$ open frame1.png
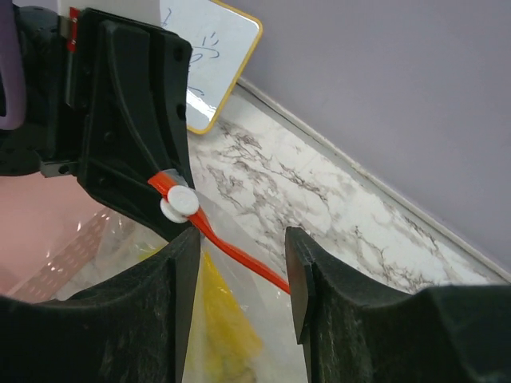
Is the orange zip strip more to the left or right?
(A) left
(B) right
A
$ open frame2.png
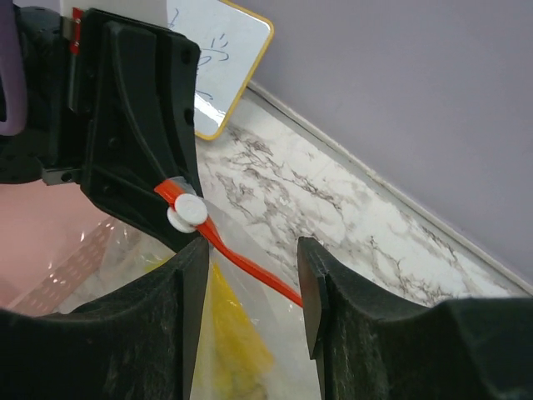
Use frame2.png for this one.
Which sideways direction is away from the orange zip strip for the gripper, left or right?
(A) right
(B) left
A
